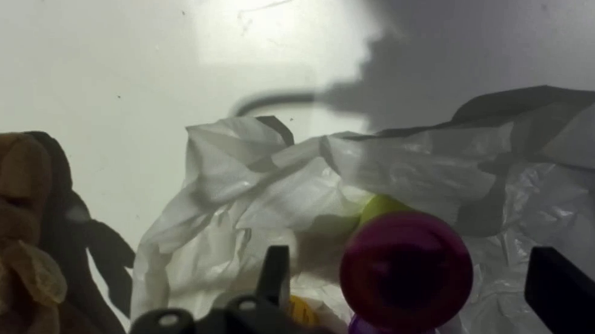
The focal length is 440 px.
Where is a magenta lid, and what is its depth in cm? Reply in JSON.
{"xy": [406, 273], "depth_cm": 16.8}
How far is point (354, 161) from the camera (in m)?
0.17
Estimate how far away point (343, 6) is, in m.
0.19
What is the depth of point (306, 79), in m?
0.20
